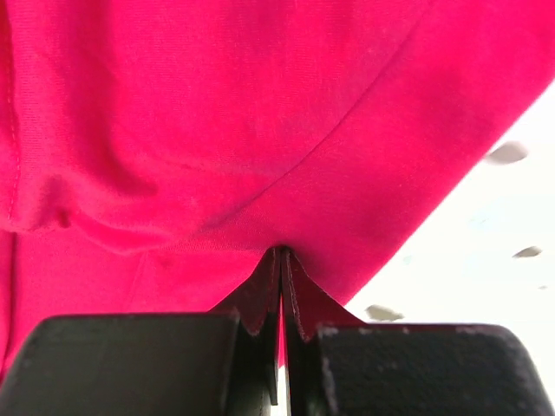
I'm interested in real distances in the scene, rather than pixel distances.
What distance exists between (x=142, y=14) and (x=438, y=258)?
0.457 ft

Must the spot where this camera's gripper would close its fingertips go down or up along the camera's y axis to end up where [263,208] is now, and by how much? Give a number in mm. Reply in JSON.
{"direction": "up", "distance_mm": 20}

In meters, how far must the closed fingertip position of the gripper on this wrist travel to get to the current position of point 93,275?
0.089

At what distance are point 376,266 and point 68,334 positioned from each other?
126 mm

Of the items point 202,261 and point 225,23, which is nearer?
point 225,23

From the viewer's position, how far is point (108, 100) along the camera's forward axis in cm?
11.4

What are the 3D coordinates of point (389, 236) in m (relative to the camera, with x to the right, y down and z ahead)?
(0.042, 0.009, 0.134)

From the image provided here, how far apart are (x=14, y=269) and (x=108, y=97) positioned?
103mm

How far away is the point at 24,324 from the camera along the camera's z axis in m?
0.176

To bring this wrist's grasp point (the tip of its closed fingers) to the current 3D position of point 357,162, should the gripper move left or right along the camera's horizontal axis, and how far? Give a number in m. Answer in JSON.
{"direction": "right", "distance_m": 0.027}

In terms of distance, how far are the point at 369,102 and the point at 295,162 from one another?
32mm

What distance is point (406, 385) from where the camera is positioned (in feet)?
0.098

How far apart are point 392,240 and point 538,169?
5.5 cm

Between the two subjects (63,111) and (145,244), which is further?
(145,244)

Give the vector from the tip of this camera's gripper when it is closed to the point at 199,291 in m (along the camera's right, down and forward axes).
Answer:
(-0.037, 0.017, 0.005)

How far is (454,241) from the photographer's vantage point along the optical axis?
0.450 feet

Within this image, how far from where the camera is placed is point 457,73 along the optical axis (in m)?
0.103

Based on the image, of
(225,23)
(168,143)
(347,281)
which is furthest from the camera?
(347,281)

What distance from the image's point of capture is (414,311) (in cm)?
16.1

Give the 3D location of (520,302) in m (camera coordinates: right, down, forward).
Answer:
(0.107, 0.040, 0.152)

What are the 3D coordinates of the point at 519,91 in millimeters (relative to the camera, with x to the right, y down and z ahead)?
(72, -37, 103)

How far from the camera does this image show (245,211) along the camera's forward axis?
5.18 inches

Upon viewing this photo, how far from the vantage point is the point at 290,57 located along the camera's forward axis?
104 mm

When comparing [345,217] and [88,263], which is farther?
[88,263]

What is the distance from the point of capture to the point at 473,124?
10.9 centimetres

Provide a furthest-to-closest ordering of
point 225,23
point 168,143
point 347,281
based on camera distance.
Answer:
point 347,281 > point 168,143 > point 225,23
